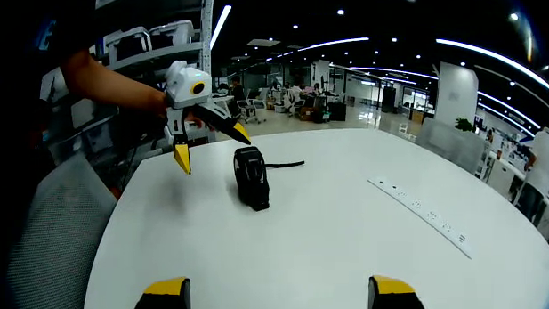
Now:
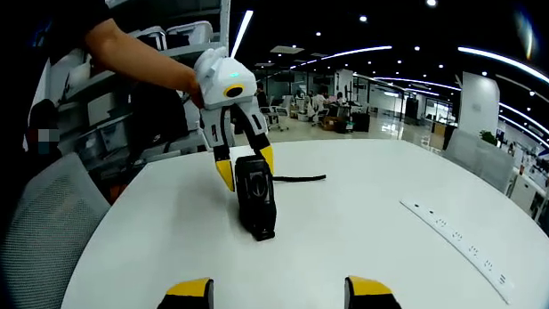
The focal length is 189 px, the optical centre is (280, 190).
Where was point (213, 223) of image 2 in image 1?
[218, 202]
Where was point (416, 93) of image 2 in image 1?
[394, 82]
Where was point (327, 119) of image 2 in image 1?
[304, 110]
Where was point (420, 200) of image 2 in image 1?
[386, 178]
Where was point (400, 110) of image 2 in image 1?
[377, 99]
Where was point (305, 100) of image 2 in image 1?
[281, 91]
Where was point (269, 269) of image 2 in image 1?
[268, 229]
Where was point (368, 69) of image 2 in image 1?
[345, 60]
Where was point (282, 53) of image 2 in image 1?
[259, 46]
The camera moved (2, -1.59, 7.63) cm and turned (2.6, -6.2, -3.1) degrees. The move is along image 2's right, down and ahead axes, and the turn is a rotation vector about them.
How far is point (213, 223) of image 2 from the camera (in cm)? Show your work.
In image 1: (218, 202)
Lens distortion: small
With the camera's turn undone = (218, 202) rotated by (-2.6, 6.2, 3.1) degrees = (239, 207)
Parallax in x = 239 - 213 = 26 px
Pixels from centre = 239 - 280 = -41 px
Depth = (focal length × move right - pixels from centre × move ahead) / parallax = (189 × 2 - (-41) × 7.63) / 26 = (378 - (-312.83)) / 26 = 690.83 / 26 = 26.6 cm
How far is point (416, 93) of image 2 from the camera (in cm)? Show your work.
In image 1: (394, 82)
Lens distortion: too large to triangulate
Estimated depth ≈ 461.1 cm
